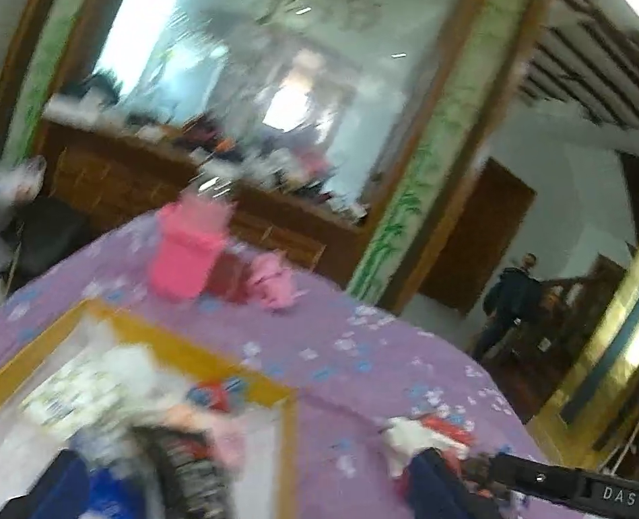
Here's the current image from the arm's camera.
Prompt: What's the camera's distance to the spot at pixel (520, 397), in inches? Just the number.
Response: 109.1

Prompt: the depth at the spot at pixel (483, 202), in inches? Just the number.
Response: 160.7

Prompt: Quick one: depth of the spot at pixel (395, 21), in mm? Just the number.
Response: 1307

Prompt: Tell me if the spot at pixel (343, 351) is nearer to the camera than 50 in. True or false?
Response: True.

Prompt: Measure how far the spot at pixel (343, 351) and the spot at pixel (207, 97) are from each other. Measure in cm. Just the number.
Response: 114.8

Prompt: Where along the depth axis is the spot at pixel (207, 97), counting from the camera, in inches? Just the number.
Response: 53.9

